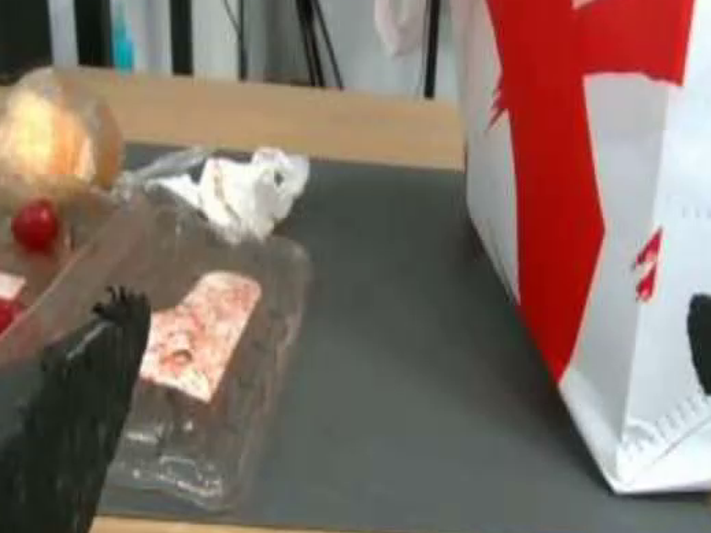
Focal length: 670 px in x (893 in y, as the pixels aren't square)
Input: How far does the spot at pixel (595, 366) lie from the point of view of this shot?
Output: 275 mm
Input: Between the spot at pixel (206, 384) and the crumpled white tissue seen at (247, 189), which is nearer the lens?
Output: the spot at pixel (206, 384)
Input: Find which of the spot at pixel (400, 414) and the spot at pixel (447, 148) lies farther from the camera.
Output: the spot at pixel (447, 148)
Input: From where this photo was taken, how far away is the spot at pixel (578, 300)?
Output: 279 mm
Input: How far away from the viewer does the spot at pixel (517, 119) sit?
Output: 306 mm
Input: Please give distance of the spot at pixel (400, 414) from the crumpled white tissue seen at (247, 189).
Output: 213 mm
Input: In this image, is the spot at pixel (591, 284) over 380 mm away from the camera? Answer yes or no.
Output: no
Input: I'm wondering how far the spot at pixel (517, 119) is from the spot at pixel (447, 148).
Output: 391 mm
